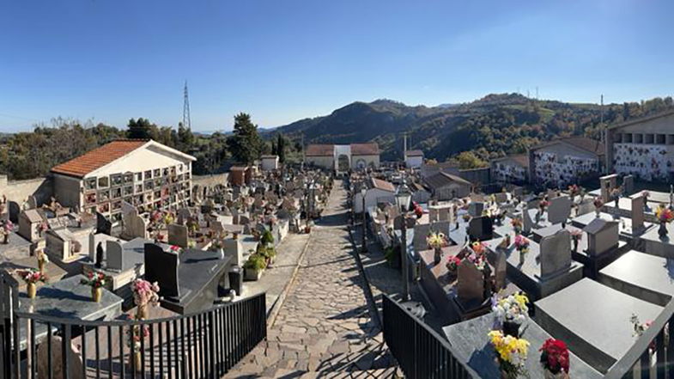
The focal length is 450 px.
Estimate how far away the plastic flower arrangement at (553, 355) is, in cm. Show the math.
Edges: (554, 338), (554, 374)
True size ≈ 30.0 cm
Size in the image = 374 - 338 = 36 px
Distance = focal length * true size / size in the image = 450 * 30.0 / 36 = 375.0 cm
